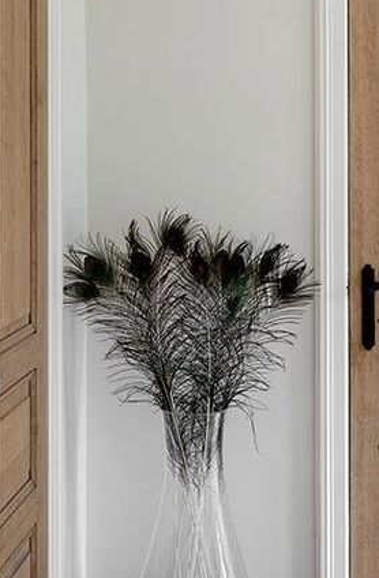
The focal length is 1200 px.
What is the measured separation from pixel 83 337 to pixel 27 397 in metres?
0.60

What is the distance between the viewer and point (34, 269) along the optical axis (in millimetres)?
2850

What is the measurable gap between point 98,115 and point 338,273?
0.81m

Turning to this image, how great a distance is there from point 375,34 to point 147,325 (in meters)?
1.04

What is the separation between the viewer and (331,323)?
3.38m

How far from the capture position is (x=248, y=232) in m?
3.38

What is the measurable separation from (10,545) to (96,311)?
2.81 ft

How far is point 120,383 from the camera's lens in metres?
3.43

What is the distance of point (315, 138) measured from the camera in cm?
335

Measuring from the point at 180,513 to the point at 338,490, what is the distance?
1.70 ft

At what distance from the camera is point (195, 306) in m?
3.11

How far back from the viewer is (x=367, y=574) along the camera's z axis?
3.43 meters

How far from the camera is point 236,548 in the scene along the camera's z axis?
3180 millimetres

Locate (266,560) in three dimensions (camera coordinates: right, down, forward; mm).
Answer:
(221, 777, 3449)

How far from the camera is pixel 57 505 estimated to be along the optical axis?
3.06 m

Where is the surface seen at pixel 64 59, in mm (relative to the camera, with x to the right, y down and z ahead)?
(-323, -596, 3126)

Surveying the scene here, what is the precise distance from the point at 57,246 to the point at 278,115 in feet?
2.52

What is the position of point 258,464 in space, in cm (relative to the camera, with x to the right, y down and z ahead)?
(20, 50, 343)
